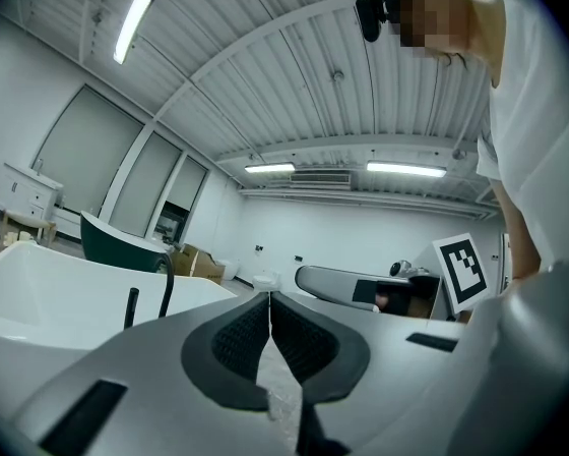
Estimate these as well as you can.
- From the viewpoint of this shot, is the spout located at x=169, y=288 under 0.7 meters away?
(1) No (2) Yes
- (2) Yes
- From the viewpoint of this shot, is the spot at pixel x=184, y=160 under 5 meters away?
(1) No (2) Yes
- (2) Yes
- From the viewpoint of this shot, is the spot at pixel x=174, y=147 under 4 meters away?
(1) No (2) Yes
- (2) Yes
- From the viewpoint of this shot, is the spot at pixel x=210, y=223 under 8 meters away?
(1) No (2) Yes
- (2) Yes
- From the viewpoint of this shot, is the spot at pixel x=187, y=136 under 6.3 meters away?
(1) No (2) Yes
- (2) Yes
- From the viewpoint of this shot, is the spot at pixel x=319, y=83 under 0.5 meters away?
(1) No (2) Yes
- (1) No
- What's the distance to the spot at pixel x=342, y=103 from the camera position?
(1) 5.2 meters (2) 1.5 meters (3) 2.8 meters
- (2) 1.5 meters
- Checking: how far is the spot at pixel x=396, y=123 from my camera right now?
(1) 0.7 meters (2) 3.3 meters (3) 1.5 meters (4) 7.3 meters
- (3) 1.5 meters
